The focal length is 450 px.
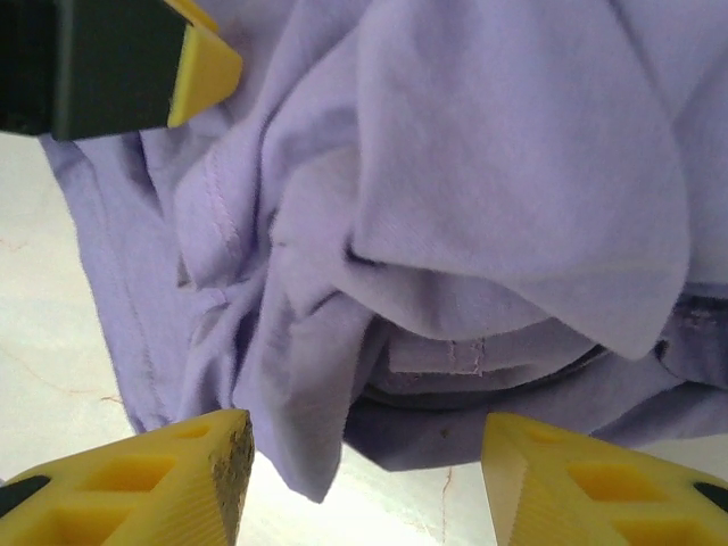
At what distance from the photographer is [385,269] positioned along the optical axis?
0.078 metres

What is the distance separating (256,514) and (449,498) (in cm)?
8.3

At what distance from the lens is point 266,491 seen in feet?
0.631

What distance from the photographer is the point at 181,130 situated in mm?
217

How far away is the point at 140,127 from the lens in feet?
0.510

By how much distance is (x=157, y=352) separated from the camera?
211 millimetres

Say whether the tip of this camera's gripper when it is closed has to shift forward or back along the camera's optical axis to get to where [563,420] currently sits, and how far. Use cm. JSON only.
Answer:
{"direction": "forward", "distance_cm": 3.5}

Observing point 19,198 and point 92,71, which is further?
point 19,198

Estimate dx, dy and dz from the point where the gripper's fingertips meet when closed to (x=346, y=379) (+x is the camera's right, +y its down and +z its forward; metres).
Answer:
(-0.005, -0.011, 0.003)

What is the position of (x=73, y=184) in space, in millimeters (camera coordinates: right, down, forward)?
(-156, -48, 240)

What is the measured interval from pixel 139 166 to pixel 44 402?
0.131 m

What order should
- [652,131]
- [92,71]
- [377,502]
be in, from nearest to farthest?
[652,131]
[92,71]
[377,502]

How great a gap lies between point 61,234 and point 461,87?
0.818 ft

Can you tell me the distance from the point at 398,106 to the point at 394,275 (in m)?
0.029

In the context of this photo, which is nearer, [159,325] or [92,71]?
[92,71]

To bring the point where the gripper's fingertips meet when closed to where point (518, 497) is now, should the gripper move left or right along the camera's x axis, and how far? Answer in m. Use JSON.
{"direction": "right", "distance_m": 0.025}

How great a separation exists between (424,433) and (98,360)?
17.6cm

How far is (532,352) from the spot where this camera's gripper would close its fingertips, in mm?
45

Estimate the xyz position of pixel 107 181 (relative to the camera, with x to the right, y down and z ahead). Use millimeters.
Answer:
(-131, -47, 228)

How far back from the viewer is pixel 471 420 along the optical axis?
135 mm

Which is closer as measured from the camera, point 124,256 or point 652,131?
point 652,131

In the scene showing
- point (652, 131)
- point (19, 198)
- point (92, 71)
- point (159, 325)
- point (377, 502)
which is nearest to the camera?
point (652, 131)

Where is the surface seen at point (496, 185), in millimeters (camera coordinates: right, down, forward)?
(22, -14, 71)

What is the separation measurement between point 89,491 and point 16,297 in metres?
0.240

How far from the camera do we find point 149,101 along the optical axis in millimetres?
151

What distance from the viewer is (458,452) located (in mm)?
135

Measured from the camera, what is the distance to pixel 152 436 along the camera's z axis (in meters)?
0.078
